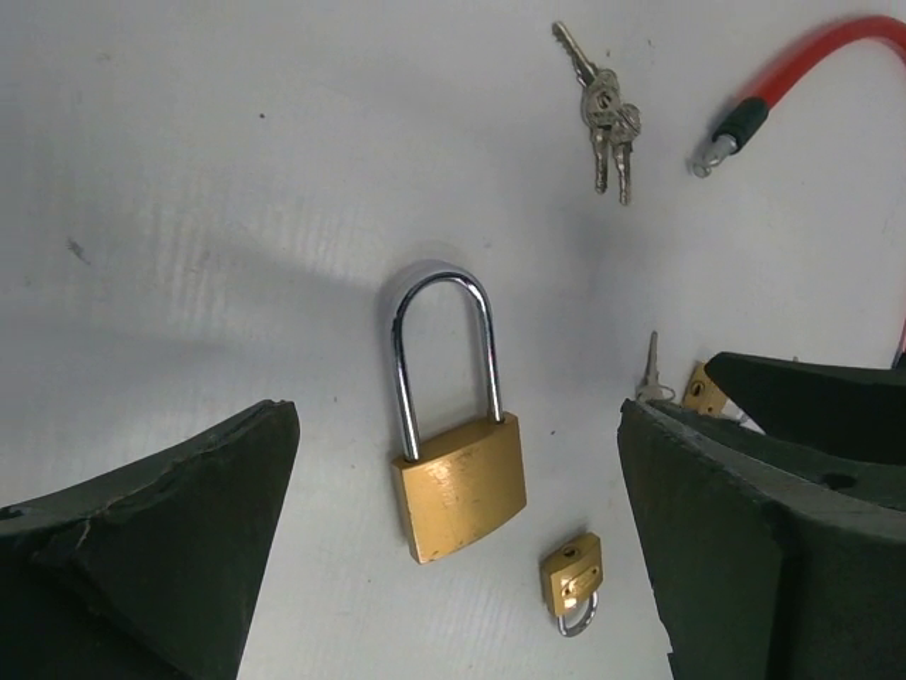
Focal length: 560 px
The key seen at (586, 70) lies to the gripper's right.
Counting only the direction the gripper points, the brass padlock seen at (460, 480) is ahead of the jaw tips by 0.017 m.
